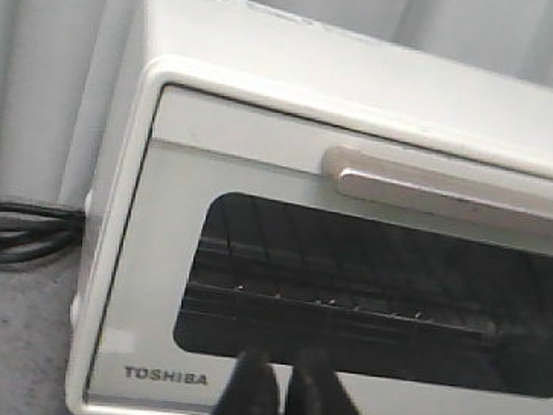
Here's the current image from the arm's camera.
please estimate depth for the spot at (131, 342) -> I'd say 14.1 in.
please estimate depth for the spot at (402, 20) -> I'd say 24.0 in.
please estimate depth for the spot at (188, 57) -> I'd say 12.2 in.
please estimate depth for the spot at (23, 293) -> I'd say 19.4 in.
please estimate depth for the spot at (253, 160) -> I'd say 12.7 in.
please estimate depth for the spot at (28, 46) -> I'd say 22.0 in.
